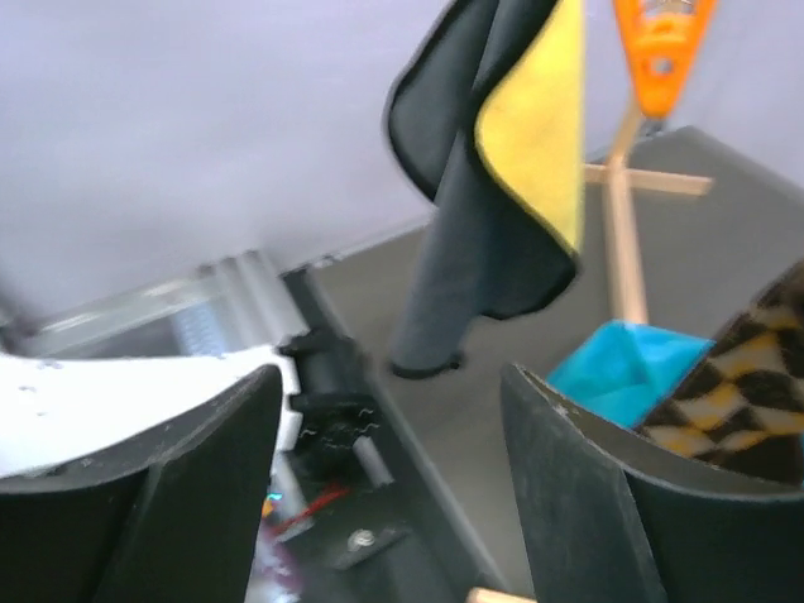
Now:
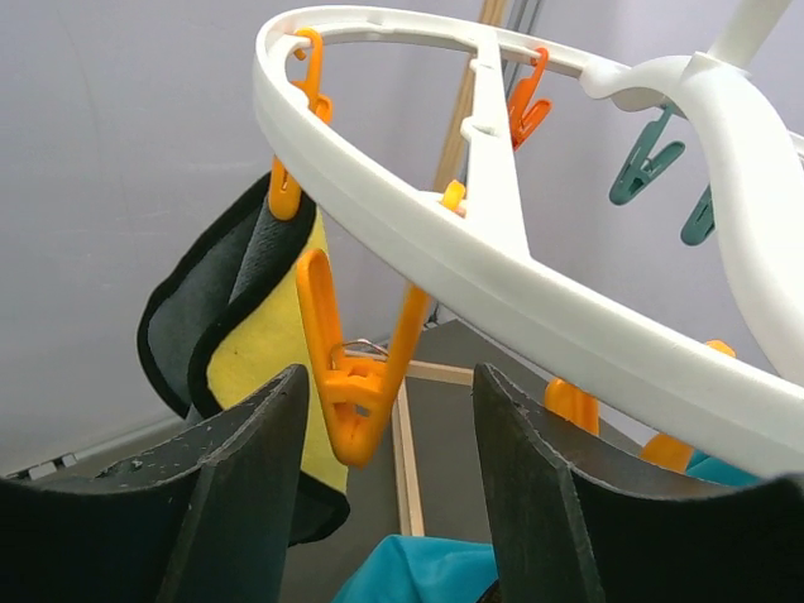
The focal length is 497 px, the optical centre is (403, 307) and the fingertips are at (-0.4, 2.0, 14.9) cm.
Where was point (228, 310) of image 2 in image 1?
[488, 72]
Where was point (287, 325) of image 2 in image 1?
[545, 77]
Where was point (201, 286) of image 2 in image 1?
[446, 64]
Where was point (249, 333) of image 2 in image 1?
[510, 88]
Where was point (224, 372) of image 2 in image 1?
[489, 128]
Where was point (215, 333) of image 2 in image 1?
[476, 94]
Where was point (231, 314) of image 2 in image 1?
[494, 72]
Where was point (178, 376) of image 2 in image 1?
[425, 157]
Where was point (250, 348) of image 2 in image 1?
[512, 103]
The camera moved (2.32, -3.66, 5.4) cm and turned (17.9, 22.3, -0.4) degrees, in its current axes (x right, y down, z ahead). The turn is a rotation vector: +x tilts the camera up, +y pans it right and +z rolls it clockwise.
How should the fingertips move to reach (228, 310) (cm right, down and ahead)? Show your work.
In image 1: (488, 72)
Lens distortion: small
With the camera's turn undone = (488, 72) rotated by (-17.9, -22.3, 0.4) degrees = (293, 243)
Disparity in y = 243 - 310 = -67 px
Pixels from centre = 243 - 307 = -64 px
Depth = (focal length × move down - pixels from centre × move ahead) / disparity = (497 × (-3.66) - (-64) × 5.4) / (-67) = (-1819.02 - (-345.6)) / (-67) = -1473.42 / (-67) = 22.0 cm
Right of the camera = (x - centre x) × depth / focal length = (228 - 403) × 22.0 / 497 = -7.7 cm
Down from the camera = (y - centre y) × depth / focal length = (310 - 307) × 22.0 / 497 = 0.1 cm
From the fingertips = (right, down, depth) - fingertips = (-7.7, 0.1, 22.0) - (-0.4, 2.0, 14.9) = (-7.3, -1.9, 7.1) cm
Between the fingers? no
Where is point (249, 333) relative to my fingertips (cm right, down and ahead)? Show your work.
In image 1: (510, 88)
Lens distortion: small
With the camera's turn undone = (510, 88) rotated by (-17.9, -22.3, 0.4) degrees = (313, 258)
Disparity in y = 258 - 333 = -75 px
Pixels from centre = 258 - 307 = -49 px
Depth = (focal length × move down - pixels from centre × move ahead) / disparity = (497 × (-3.66) - (-49) × 5.4) / (-75) = (-1819.02 - (-264.6)) / (-75) = -1554.42 / (-75) = 20.7 cm
Right of the camera = (x - centre x) × depth / focal length = (249 - 403) × 20.7 / 497 = -6.4 cm
Down from the camera = (y - centre y) × depth / focal length = (333 - 307) × 20.7 / 497 = 1.1 cm
From the fingertips = (right, down, depth) - fingertips = (-6.4, 1.1, 20.7) - (-0.4, 2.0, 14.9) = (-6.0, -0.9, 5.8) cm
Between the fingers? no
